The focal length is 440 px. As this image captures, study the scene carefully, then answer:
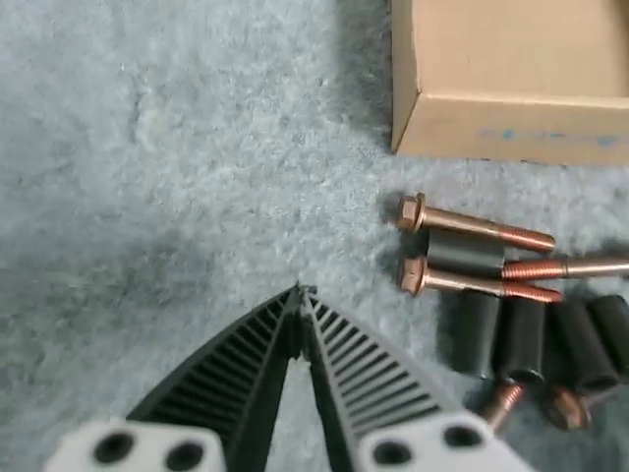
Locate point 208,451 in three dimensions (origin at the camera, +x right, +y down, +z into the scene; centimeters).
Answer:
(-1.7, 3.4, 7.1)

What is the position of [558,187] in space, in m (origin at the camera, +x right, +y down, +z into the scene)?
(0.120, -0.024, 0.220)

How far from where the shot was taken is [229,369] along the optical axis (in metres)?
0.099

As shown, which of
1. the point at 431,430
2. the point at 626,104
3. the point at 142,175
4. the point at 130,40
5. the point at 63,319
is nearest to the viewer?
the point at 431,430

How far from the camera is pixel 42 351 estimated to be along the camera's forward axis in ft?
0.638

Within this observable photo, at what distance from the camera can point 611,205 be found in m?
0.218

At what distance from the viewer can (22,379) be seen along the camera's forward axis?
191 mm

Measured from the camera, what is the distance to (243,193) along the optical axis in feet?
0.715

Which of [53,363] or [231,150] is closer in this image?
[53,363]

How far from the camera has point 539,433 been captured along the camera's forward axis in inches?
7.38

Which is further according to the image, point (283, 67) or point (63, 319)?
point (283, 67)

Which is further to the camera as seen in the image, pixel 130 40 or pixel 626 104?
pixel 130 40

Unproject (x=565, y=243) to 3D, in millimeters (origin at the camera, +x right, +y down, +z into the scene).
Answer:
(119, 3, 212)

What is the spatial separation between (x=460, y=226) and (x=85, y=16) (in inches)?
9.20

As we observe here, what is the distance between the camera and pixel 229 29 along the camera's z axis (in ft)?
0.810

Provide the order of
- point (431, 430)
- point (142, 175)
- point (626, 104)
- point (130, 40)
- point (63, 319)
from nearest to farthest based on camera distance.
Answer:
1. point (431, 430)
2. point (626, 104)
3. point (63, 319)
4. point (142, 175)
5. point (130, 40)

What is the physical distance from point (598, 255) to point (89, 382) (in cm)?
23.6

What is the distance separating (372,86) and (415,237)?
0.086m

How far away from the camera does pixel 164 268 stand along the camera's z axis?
0.206 metres

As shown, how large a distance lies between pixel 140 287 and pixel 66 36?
0.495 ft

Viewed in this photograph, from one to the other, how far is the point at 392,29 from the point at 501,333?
16.6cm

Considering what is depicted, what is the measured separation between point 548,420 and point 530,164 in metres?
0.120

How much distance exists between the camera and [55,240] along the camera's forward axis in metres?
0.210
